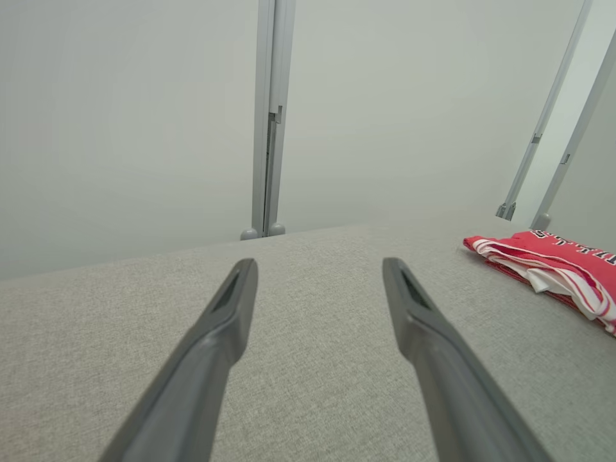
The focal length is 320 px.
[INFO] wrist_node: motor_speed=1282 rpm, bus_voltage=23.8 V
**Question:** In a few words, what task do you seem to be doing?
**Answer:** Probably handling or folding a garment

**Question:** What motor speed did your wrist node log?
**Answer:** 1282 rpm

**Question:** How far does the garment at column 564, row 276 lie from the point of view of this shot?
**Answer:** Roughly 32cm

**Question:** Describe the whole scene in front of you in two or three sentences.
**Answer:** My two dark gripper fingers are open over a flat, grey, fabric-like surface. A folded red and white piece of fabric with lettering lies at the right edge of the view. Behind the surface are pale panels with silver metal posts.

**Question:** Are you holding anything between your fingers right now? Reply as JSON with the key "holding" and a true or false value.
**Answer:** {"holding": false}

